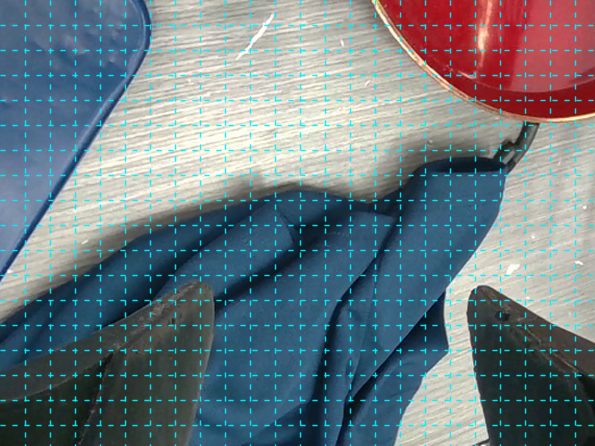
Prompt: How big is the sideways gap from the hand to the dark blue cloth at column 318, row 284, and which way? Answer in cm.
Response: 1.2cm to the left to line up with the dark blue cloth at column 318, row 284.

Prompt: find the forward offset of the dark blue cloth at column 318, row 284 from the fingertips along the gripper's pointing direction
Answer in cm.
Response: 6.6cm in the pointing direction.

